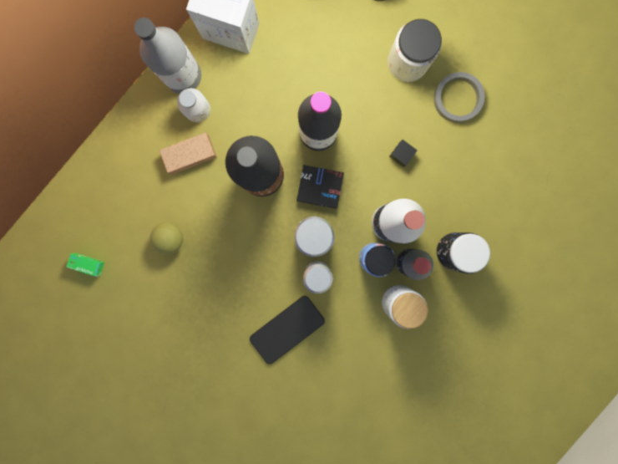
The z-distance from the camera to the jar at column 414, row 49 is 113.9 cm.
The z-distance from the camera to the surface at column 262, row 146 is 102.8 cm.
The z-distance from the camera to the bottle at column 167, row 56 is 107.4 cm.
The z-distance from the camera to the surface at column 191, row 118 is 123.7 cm.
The z-distance from the camera to the surface at column 322, row 243 is 117.6 cm.
The z-distance from the camera to the surface at column 263, row 146 is 103.0 cm.
The surface at column 301, row 123 sits 109.2 cm from the camera.
The image puts the surface at column 180, row 3 at a depth of 189.1 cm.
